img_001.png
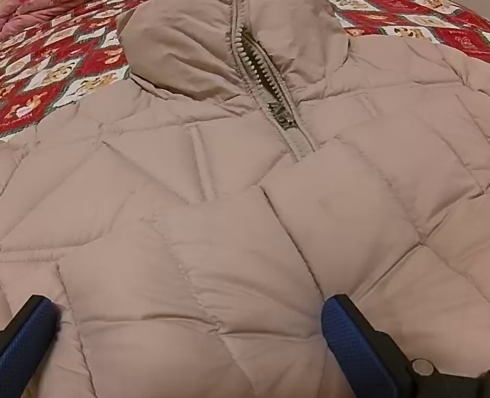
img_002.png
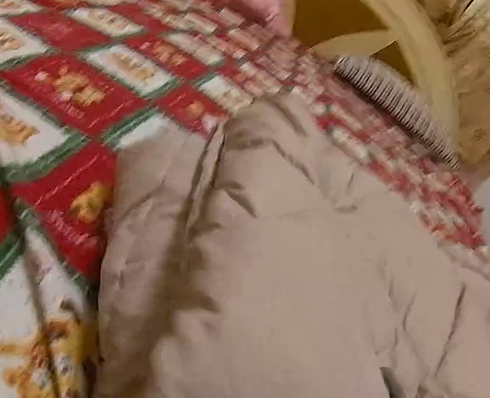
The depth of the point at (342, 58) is one hundred forty centimetres.
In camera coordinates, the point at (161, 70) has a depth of forty centimetres.
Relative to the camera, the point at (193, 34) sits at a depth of sixty-two centimetres.
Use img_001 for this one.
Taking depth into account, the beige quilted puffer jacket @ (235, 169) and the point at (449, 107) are fourteen centimetres apart.
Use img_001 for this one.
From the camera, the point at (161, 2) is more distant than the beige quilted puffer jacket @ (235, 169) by four centimetres.
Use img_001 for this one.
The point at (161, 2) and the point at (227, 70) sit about seven centimetres from each other.
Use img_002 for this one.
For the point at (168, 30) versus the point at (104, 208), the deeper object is the point at (168, 30).
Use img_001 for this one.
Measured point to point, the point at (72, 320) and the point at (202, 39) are eighteen centimetres apart.
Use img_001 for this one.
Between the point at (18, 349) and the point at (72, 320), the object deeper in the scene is the point at (72, 320).
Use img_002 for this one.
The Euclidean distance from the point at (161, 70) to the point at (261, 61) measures forty-one centimetres.
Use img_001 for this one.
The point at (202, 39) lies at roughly nineteen centimetres from the camera.
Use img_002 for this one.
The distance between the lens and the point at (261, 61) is seventy-seven centimetres.
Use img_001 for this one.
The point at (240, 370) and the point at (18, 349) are six centimetres apart.
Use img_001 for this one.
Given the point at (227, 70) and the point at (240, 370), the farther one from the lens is the point at (227, 70).
